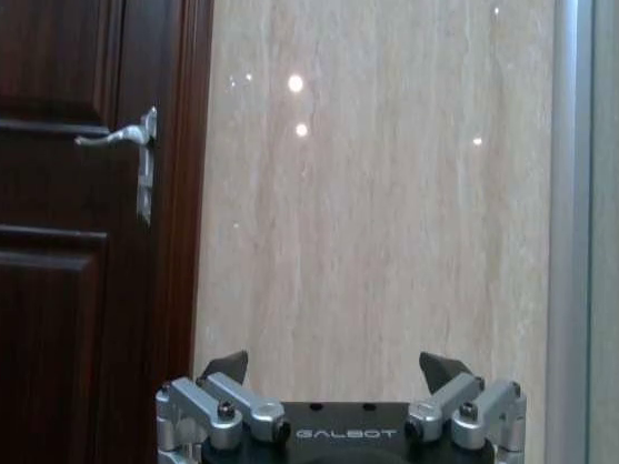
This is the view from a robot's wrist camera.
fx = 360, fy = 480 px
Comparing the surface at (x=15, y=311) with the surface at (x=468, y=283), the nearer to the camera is the surface at (x=468, y=283).
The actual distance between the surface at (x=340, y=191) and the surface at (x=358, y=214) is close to 3.4 centimeters.
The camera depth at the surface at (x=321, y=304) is 48.1 centimeters.
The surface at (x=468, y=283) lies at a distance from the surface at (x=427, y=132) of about 16.5 centimeters.
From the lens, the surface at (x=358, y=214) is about 48.9 centimeters away.
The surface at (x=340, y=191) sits 49.1 centimeters from the camera.
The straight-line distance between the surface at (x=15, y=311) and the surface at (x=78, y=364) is 11.6 centimeters.
